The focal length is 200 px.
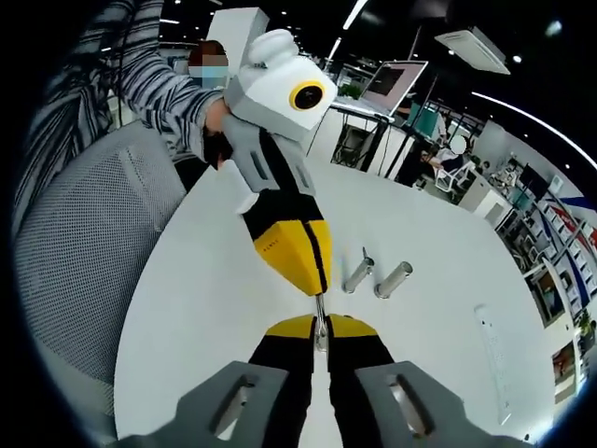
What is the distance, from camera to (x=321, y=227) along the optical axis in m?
0.14

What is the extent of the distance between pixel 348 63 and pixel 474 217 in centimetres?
458.2

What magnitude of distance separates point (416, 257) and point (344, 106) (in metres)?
0.44

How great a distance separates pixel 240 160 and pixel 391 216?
15.28 inches

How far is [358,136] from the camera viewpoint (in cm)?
237.2

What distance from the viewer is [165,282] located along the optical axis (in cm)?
18.7

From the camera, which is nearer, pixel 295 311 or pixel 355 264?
pixel 295 311

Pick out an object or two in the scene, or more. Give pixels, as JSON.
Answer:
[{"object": "mesh chair", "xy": [85, 243]}]

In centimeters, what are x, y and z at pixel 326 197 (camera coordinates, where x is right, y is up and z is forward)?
(3.4, 6.4, 40.4)

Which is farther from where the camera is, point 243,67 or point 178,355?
point 178,355

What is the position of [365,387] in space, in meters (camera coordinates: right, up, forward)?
(0.016, -0.048, 0.044)

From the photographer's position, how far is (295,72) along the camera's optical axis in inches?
4.01

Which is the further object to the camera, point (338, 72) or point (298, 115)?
point (338, 72)

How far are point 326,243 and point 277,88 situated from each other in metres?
0.11

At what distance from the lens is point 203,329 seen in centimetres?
16.7

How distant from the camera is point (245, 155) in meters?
0.11

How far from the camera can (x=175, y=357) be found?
0.435 feet

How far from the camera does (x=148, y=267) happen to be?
0.19 metres
